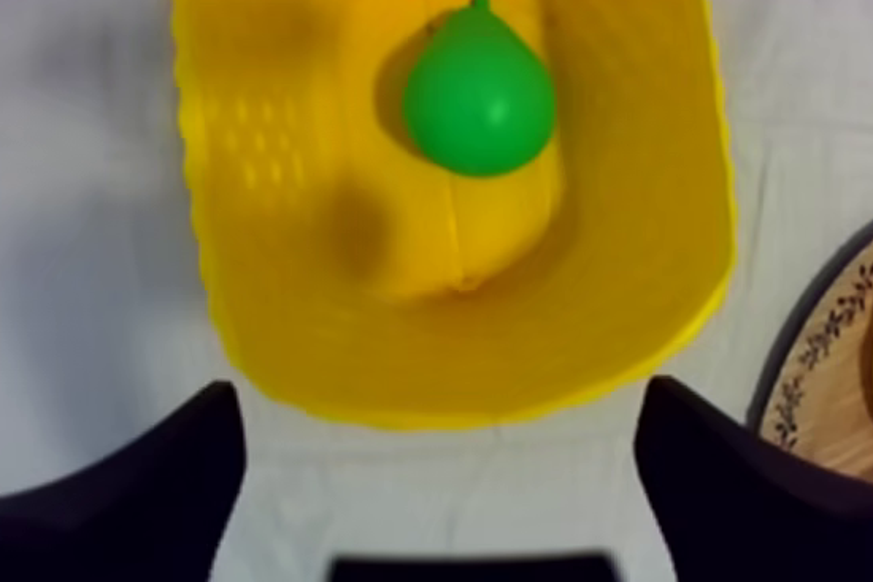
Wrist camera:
lens-to-yellow basket distance (centimetres):
27.9
width of the pear (centimetres):
6.3
the pear depth estimate (centimetres):
23.0
